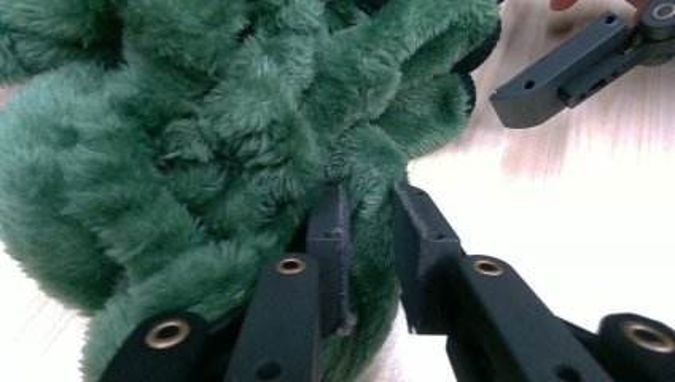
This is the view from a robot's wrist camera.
The distance between the lens and the spot at 331,229 is 7.7 centimetres.
The distance between the lens and the green plush near 198,144 is 8.1 centimetres.
The distance between the lens and the spot at 476,198 is 12.9 centimetres.
The distance between the lens and the spot at 419,69 is 10.1 centimetres.
The distance between the lens and the spot at 524,91 is 11.2 centimetres.
The distance between the lens and the spot at 527,218 is 12.7 centimetres.
Seen from the camera, the spot at 518,229 lies at a depth of 12.5 centimetres.
